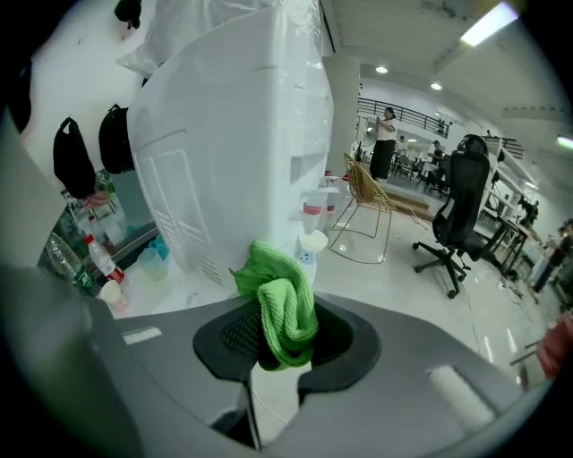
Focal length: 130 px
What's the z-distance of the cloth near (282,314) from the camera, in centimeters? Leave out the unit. 8.0
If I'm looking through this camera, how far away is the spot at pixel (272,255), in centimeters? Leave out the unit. 10.3
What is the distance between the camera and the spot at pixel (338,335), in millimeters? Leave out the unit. 64
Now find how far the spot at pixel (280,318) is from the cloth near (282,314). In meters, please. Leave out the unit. 0.003
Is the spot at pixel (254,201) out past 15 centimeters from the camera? No
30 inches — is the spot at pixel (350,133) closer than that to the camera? No
